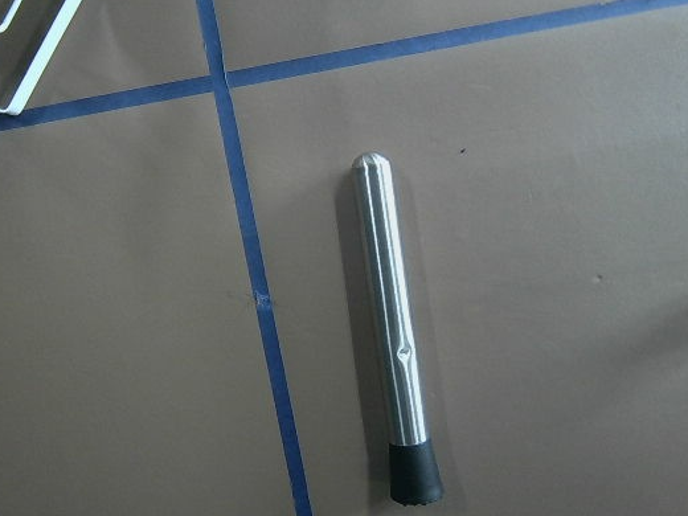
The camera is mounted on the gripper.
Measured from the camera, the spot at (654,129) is 15in away.
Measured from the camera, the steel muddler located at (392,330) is 14in away.
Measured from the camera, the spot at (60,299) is 14in away.
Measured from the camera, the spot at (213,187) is 14in away.
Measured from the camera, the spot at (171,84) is 14in away.
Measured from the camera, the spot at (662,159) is 15in away.
